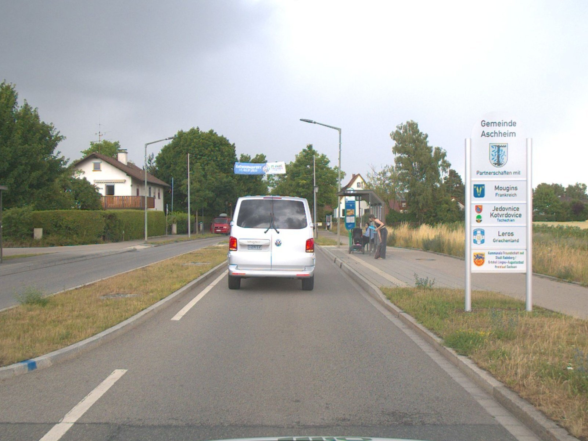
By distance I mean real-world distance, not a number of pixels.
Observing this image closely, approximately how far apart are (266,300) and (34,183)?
14.8 m

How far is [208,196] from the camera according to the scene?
54.1 m

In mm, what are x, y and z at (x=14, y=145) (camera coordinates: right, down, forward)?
(-10349, -2650, 21922)

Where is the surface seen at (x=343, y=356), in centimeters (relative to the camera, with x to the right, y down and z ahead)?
(56, 147, 673)

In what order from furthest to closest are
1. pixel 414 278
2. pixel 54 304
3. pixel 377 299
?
1. pixel 414 278
2. pixel 377 299
3. pixel 54 304

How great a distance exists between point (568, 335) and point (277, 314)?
4340 mm

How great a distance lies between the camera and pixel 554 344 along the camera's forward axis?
6597 mm

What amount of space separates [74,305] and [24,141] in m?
14.6

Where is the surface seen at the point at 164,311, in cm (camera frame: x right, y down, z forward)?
(-211, 140, 967)

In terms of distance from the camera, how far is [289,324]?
860cm

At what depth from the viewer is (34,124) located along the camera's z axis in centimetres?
2265

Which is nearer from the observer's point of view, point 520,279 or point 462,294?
point 462,294

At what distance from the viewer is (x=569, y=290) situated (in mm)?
12448

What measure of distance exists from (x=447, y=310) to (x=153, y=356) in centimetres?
421

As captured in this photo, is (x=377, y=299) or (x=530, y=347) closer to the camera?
(x=530, y=347)

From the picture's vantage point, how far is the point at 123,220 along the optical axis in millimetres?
40054

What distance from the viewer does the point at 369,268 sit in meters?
17.5

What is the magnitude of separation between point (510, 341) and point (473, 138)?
3470 millimetres

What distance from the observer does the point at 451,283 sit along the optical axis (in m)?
13.4

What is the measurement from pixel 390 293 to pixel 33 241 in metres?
29.2

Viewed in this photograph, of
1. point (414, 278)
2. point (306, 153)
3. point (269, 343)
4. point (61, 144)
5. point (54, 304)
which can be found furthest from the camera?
point (306, 153)

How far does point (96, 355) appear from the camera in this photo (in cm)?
656

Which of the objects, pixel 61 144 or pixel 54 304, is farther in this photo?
pixel 61 144
